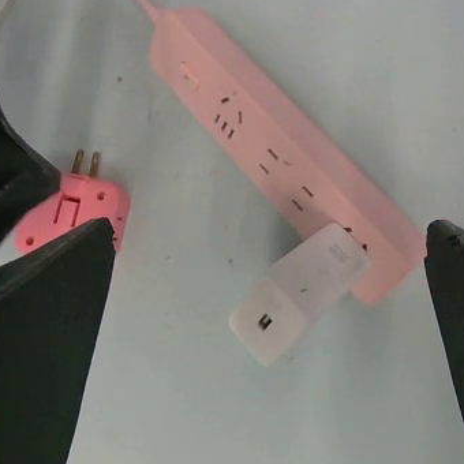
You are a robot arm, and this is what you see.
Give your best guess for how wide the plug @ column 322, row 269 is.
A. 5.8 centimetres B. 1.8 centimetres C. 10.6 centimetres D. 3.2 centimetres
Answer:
D. 3.2 centimetres
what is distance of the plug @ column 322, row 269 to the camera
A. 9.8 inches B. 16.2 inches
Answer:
A. 9.8 inches
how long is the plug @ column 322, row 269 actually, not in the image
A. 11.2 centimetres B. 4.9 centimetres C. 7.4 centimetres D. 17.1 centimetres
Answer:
C. 7.4 centimetres
